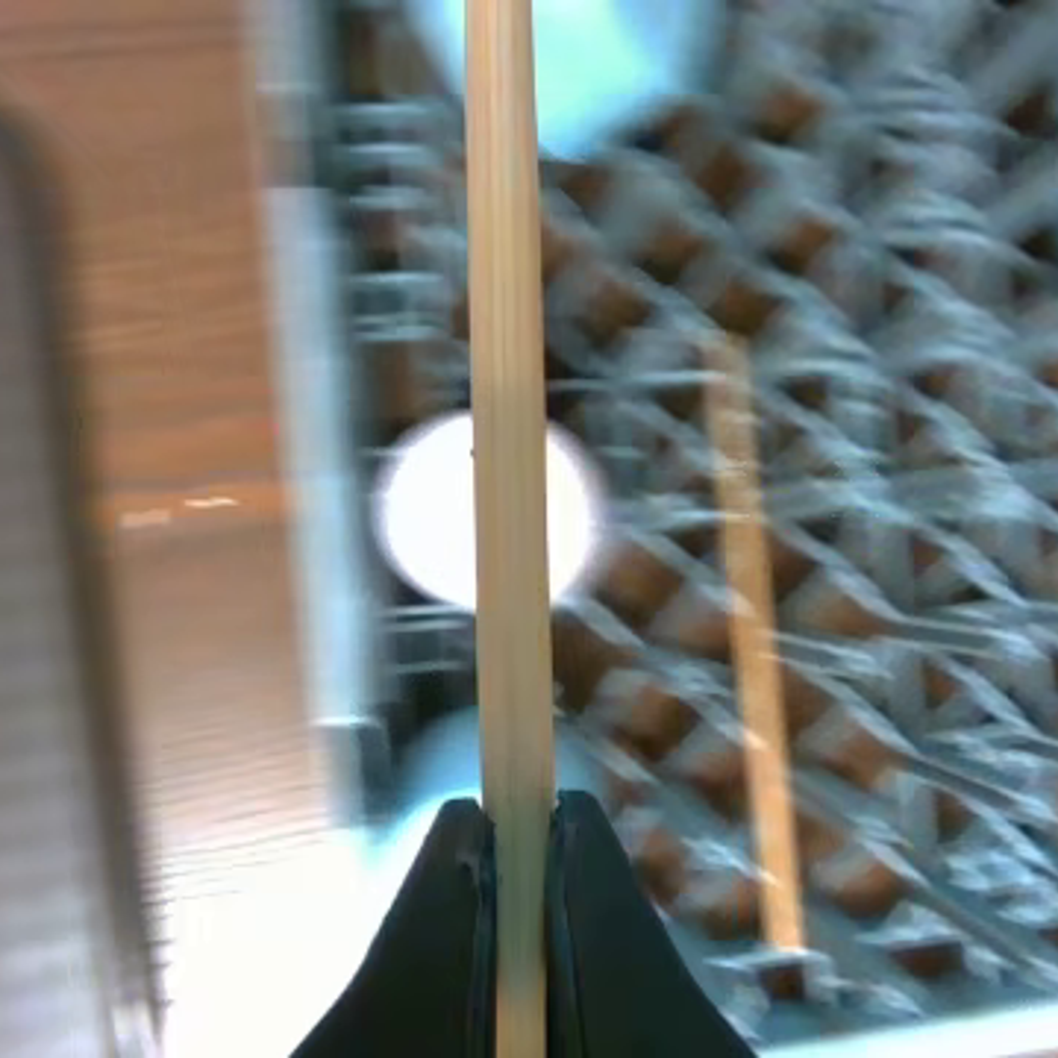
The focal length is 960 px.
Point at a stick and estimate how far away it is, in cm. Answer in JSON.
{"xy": [730, 386], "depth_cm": 37.4}
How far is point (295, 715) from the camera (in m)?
0.372
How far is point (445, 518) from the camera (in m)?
0.277
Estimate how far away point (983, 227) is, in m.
0.382
